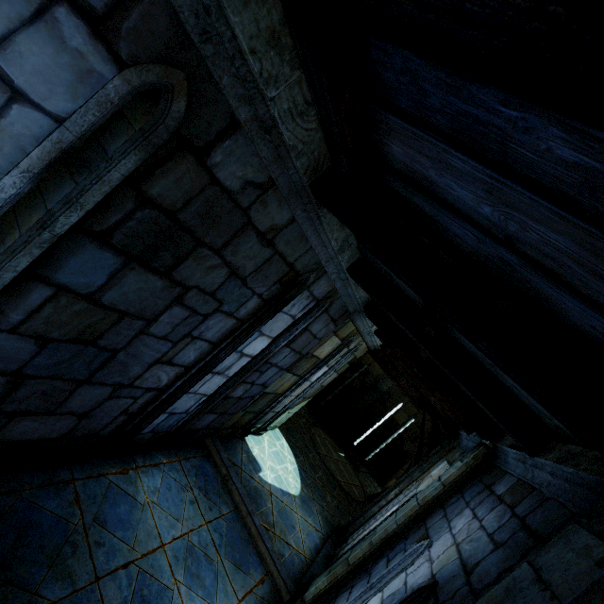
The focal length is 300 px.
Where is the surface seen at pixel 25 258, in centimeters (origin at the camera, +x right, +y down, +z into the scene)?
(-173, -27, 189)

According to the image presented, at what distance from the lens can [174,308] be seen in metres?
3.01

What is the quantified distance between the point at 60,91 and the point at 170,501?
4.94 meters

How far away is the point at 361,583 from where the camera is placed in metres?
3.91

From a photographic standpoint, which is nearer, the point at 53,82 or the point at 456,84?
the point at 456,84

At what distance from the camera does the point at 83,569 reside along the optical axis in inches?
118

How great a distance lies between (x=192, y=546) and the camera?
13.7 ft

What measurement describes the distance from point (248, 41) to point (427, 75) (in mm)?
1065

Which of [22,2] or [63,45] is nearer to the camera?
[22,2]

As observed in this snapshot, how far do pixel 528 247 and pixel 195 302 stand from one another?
277 centimetres

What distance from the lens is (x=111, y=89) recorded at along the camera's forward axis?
5.17 feet

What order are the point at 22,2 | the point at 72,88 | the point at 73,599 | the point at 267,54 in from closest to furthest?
the point at 22,2 → the point at 72,88 → the point at 267,54 → the point at 73,599

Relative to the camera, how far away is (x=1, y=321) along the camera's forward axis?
2.09 m

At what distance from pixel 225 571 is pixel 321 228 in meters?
4.93

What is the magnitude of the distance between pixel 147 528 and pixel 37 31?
15.9 feet

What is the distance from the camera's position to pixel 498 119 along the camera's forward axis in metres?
1.09

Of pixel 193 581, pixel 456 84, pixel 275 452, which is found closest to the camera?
pixel 456 84

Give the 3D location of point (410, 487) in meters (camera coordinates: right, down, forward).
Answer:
(2.43, 4.18, 6.80)

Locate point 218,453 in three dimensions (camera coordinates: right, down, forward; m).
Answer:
(-1.64, 2.97, 5.93)

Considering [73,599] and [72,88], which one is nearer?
[72,88]

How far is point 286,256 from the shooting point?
3473 millimetres

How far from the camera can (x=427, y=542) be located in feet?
11.3

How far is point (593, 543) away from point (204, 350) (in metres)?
3.61
